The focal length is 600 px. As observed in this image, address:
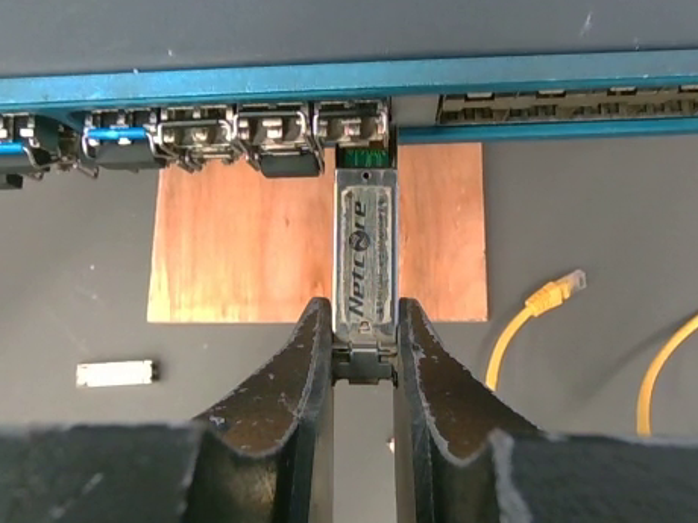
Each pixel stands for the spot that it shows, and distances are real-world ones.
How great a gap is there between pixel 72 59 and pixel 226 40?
0.03 meters

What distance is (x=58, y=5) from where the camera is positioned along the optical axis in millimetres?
106

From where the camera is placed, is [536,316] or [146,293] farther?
[146,293]

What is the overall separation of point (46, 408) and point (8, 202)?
15.0 centimetres

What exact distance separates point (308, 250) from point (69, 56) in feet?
0.95

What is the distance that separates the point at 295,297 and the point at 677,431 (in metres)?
0.25

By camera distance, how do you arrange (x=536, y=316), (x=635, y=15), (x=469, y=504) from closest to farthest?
(x=469, y=504) < (x=635, y=15) < (x=536, y=316)

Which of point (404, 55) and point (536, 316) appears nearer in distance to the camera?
point (404, 55)

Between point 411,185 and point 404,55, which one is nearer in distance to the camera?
point 404,55

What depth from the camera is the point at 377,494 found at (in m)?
0.37

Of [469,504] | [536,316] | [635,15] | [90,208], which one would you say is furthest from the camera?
[90,208]

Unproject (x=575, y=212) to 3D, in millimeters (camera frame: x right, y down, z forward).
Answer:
(151, -32, 385)

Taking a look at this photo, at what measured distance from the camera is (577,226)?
1.257 ft

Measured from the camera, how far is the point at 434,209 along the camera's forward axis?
0.39 m

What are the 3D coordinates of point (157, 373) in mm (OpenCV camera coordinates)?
(-126, 74, 405)

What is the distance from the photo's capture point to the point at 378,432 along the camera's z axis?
14.97 inches

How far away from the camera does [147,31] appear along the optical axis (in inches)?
4.11

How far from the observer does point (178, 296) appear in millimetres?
400

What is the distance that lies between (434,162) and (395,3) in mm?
297

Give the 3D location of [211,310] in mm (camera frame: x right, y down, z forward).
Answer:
(-89, 31, 396)

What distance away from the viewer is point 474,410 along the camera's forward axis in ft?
0.26

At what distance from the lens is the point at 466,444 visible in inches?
2.60

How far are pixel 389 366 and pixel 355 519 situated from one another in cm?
28.3
